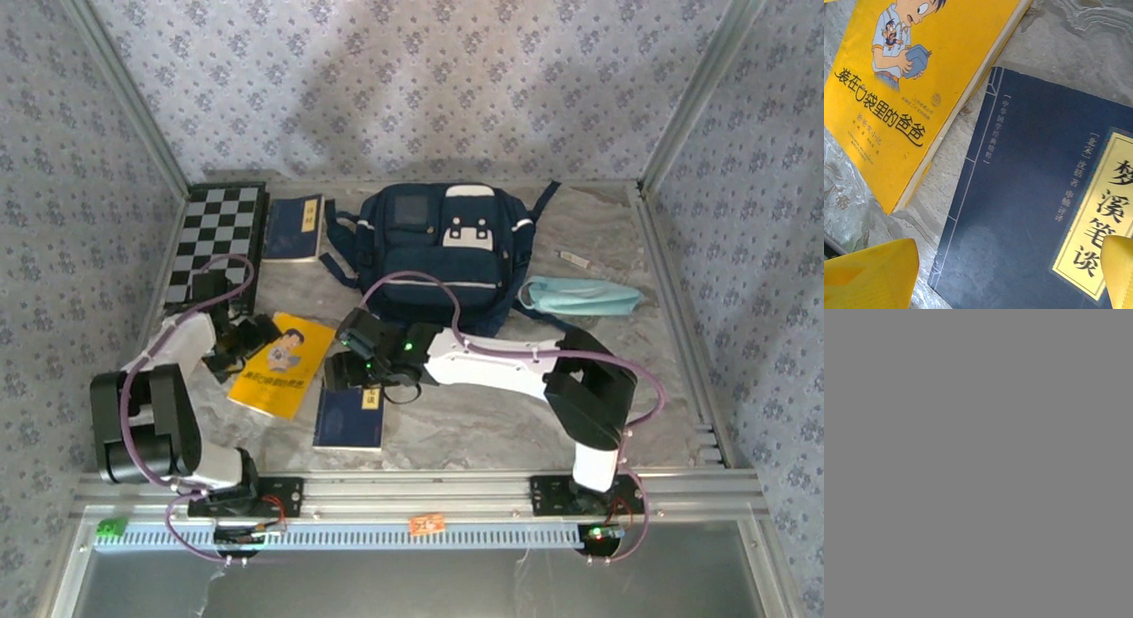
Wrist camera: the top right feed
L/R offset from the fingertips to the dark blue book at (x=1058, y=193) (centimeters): right 3.1
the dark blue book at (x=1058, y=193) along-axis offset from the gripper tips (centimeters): 6.2
